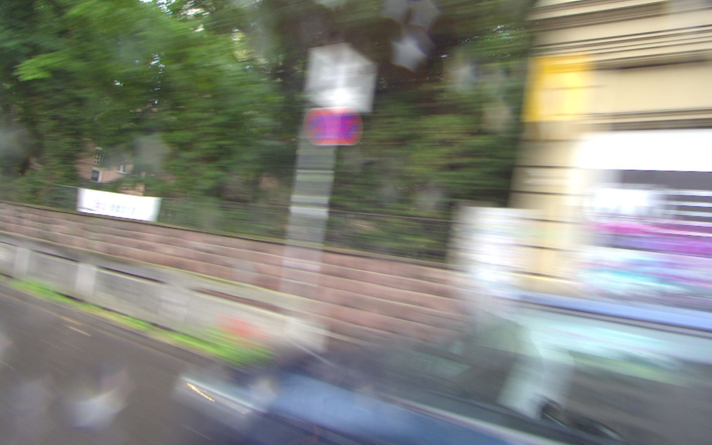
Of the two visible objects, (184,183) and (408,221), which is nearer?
(408,221)

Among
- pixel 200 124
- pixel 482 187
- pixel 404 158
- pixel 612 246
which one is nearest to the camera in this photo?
pixel 612 246

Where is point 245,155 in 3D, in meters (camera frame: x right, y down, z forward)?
(-2.31, -1.34, 9.07)

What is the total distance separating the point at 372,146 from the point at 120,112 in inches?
325

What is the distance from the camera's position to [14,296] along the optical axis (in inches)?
275

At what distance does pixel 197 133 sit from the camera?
9582mm

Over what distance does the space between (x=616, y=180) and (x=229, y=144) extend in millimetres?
7162

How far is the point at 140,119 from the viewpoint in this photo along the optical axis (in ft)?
38.1

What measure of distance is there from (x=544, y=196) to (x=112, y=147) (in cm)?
1061

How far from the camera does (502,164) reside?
6180mm

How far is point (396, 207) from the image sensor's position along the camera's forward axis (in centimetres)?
685

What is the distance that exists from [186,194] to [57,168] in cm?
505

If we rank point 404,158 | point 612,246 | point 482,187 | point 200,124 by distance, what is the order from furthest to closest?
point 200,124, point 404,158, point 482,187, point 612,246

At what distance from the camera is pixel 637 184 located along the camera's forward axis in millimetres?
5075

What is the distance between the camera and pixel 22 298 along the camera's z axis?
6.89 m

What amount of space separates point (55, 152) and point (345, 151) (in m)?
9.35

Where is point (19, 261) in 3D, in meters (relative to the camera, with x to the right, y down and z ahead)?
(-6.16, 0.69, 7.80)

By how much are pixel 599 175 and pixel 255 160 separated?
6260 mm

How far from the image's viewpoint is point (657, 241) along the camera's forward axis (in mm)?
4851

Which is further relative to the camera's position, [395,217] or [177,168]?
[177,168]

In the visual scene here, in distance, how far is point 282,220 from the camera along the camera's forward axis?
7878mm

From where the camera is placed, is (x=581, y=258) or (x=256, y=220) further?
(x=256, y=220)

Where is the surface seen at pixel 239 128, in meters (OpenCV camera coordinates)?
(-2.52, -1.95, 9.46)
